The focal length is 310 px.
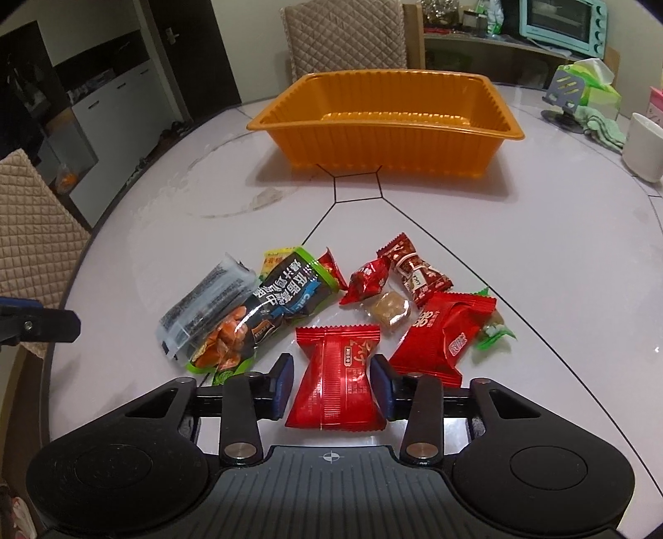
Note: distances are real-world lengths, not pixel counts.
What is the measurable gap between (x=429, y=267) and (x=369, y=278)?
0.054 metres

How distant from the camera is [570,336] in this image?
0.172m

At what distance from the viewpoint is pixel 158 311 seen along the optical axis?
0.796 ft

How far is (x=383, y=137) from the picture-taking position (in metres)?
0.270

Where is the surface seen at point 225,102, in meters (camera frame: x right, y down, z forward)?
(-1.060, -1.822, 2.537)

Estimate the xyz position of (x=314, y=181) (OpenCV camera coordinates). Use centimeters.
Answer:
(-1.9, -11.2, 31.7)

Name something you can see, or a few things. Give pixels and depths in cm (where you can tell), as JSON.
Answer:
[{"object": "empty orange tray", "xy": [390, 145], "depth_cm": 27.9}, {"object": "white table", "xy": [518, 257], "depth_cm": 22.0}, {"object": "tissue box", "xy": [593, 83]}, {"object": "clear black-printed packet", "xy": [203, 307]}, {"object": "green-black packet", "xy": [265, 315], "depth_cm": 19.1}]

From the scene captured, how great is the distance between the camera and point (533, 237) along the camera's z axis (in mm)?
230

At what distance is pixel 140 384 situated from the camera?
20.1cm

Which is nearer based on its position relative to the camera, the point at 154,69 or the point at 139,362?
the point at 139,362

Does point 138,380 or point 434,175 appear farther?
point 434,175

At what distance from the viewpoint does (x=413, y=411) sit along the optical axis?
74mm

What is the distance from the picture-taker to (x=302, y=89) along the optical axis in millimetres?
372

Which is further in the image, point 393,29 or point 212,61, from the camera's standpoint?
point 212,61

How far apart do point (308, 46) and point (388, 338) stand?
112.9cm

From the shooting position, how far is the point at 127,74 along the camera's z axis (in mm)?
1688

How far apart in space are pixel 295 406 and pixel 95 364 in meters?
0.211

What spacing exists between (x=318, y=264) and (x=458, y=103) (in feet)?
1.144
